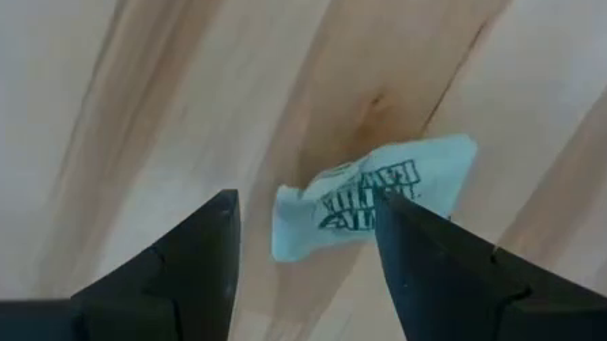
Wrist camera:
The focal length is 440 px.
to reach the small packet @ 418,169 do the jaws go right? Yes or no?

Yes.

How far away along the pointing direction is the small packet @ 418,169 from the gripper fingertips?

6mm.

